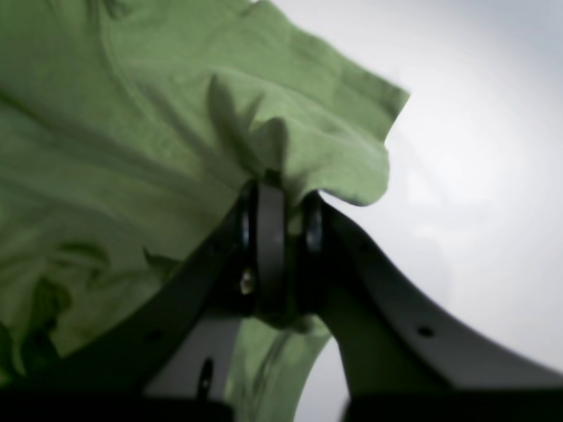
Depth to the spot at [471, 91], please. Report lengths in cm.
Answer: Maybe 21 centimetres.
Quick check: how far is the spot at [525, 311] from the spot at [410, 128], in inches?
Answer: My estimate is 6 inches.
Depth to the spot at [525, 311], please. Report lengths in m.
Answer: I'd say 0.22 metres.
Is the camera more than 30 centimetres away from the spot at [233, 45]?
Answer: no
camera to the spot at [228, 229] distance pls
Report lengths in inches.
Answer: Maybe 4 inches.
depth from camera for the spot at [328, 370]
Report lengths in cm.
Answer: It's about 21 centimetres away.
